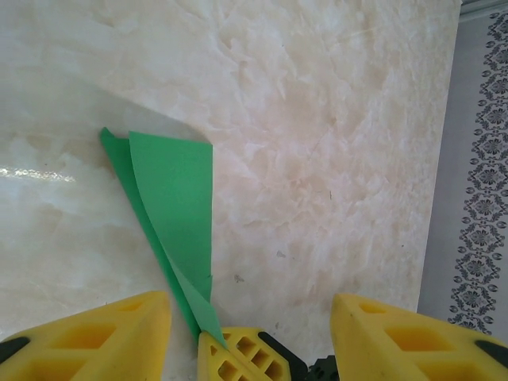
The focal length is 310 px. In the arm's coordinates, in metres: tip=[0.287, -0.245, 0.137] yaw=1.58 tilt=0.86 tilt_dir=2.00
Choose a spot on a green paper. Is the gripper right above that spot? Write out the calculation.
Green paper: at (164, 174)
Going straight down, the gripper lands at: (94, 231)
Offset right in the picture ~ 0.045 m
Offset up in the picture ~ 0.032 m
Picture right, in the arm's axes = (cos(yaw), sin(yaw)) = (cos(1.58), sin(1.58)) = (-0.009, 1.000)
Picture up, in the arm's axes = (-sin(yaw), cos(yaw)) = (-1.000, -0.009)
Move = offset right * picture right + offset up * picture up = 0.045 * (-0.009, 1.000) + 0.032 * (-1.000, -0.009) = (-0.032, 0.045) m
Goal = tip + move = (0.287, -0.245) + (-0.032, 0.045) = (0.255, -0.200) m
Length of the move = sqrt((-0.032)**2 + 0.045**2) = 0.055 m
Lined up (within 0.02 m)? 0.055 >= 0.02, so no
